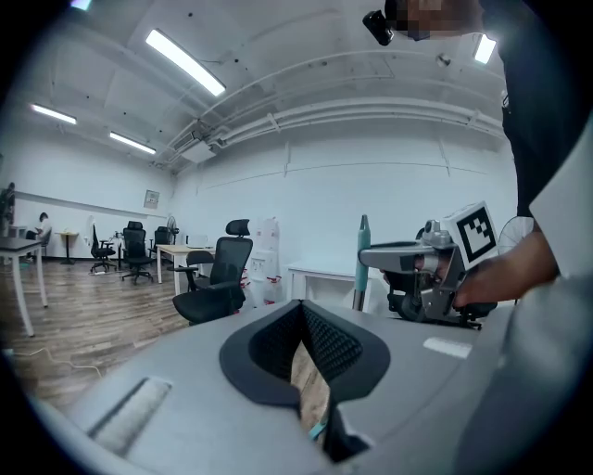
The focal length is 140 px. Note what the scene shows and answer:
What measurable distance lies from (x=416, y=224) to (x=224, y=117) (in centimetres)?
369.6

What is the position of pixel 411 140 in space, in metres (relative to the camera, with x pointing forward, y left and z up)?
(1.460, -1.686, 1.390)

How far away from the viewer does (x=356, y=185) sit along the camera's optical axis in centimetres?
174.1

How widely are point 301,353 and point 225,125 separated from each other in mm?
3590

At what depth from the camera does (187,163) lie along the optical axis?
129.01 inches

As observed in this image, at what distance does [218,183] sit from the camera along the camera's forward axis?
2715 mm

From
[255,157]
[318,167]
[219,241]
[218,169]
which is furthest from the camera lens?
[218,169]

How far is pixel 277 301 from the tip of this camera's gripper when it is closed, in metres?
1.760

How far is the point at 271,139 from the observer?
2.313 meters

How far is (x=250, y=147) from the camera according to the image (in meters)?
2.479

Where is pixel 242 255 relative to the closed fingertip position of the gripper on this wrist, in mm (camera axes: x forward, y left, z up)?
(1148, 521, -138)

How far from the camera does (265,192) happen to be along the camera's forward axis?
7.341ft

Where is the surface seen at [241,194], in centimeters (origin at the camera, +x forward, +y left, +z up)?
(243.1, 102.5, 75.9)

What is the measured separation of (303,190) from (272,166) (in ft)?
2.505

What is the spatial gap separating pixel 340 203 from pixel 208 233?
8.675 feet

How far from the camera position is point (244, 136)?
2008mm

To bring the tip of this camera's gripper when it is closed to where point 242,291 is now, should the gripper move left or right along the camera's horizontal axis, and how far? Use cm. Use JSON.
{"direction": "left", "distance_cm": 49.8}

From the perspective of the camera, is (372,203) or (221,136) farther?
(221,136)

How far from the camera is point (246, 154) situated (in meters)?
2.500

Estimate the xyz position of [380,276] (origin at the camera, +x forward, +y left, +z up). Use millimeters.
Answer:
(1558, -1043, -509)

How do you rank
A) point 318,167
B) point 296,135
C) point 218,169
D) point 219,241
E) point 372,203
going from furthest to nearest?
point 218,169
point 296,135
point 318,167
point 372,203
point 219,241

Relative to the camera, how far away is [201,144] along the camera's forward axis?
2195 mm

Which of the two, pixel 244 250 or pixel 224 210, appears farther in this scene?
pixel 224 210

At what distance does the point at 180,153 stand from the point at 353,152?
369.7 cm

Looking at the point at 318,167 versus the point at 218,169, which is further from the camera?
the point at 218,169

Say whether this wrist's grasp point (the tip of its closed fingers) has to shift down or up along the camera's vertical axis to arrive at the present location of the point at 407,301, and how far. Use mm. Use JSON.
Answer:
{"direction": "down", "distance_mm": 531}

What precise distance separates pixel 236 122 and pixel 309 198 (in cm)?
233.6
